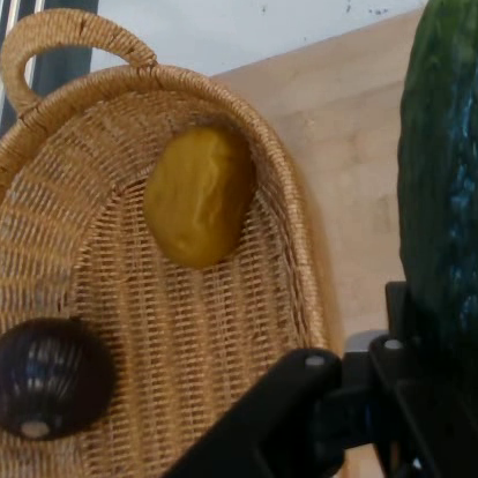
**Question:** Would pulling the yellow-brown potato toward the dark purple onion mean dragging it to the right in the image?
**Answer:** No

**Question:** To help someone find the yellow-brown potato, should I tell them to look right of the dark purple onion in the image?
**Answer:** Yes

